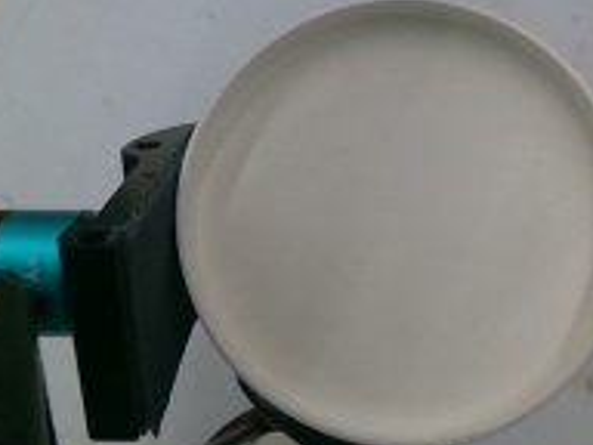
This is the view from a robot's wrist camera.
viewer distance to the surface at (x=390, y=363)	3.5 inches
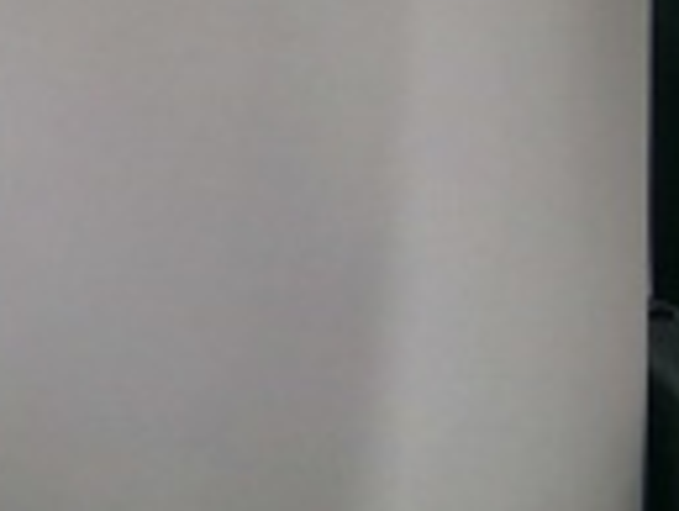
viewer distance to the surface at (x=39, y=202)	2.8 inches
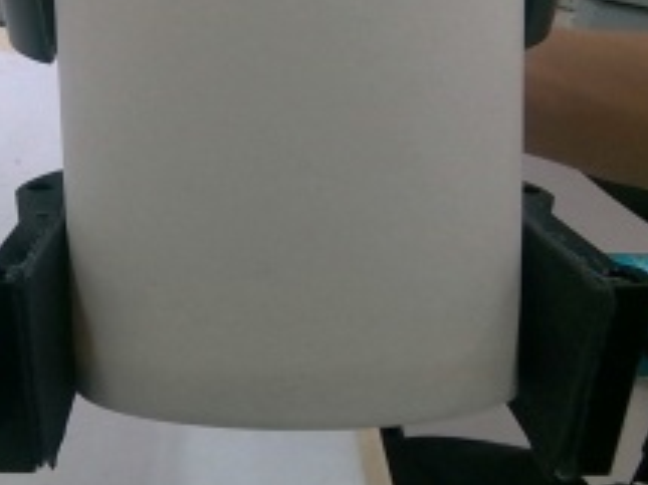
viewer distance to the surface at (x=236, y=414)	2.8 inches
